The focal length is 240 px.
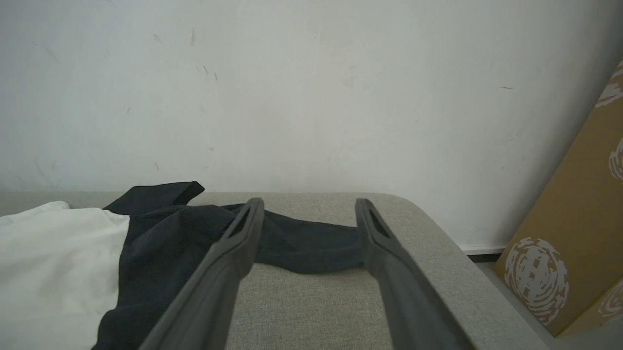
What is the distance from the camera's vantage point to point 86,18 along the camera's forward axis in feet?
1.257

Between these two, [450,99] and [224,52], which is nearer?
[224,52]

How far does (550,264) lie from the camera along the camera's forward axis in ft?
2.009

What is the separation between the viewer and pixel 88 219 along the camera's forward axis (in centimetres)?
28.1

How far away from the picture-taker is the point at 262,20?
40.6 cm

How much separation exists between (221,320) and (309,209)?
34.2 centimetres

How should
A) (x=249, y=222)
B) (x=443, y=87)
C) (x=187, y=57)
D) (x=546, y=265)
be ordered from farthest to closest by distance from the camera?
(x=546, y=265) → (x=443, y=87) → (x=187, y=57) → (x=249, y=222)

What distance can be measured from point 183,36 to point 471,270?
0.595 metres

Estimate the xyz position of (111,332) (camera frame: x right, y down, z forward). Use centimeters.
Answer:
(-16.5, 13.3, 19.3)

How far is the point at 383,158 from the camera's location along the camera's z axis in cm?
56.7

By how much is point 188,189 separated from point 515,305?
0.938 m

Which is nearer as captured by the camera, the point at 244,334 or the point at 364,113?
the point at 244,334

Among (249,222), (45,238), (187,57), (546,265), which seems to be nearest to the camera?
(249,222)

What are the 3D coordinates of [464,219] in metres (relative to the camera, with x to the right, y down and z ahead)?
(0.471, 0.139, 0.714)

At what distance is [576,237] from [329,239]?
672 millimetres

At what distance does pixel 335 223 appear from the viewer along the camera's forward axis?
377 millimetres

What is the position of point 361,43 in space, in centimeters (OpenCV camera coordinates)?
(9.7, -24.1, 43.8)

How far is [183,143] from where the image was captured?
506mm

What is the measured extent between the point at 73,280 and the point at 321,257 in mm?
262

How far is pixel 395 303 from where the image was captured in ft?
0.222

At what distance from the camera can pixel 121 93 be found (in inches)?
17.62

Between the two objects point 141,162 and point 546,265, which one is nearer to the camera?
point 141,162
